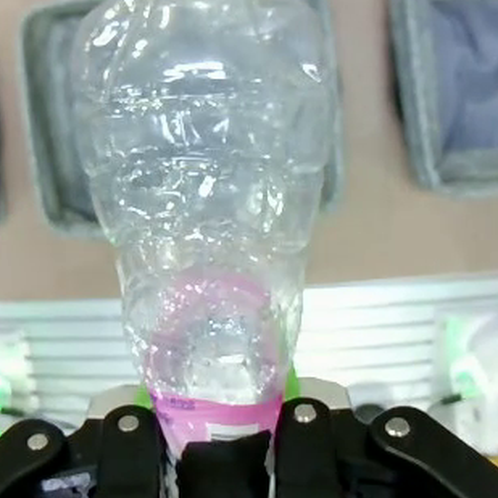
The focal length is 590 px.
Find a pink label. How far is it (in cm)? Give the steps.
Location: (221, 419)
Edges: (161, 423), (274, 425)
Size in the image = sqrt((274 - 161)^2 + (425 - 423)^2) = 113 px
True size ≈ 2.2 cm
Distance = focal length * true size / size in the image = 590 * 2.2 / 113 = 11.5 cm
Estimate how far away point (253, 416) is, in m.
0.106
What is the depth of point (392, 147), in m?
0.585
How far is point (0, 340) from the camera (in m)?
0.805
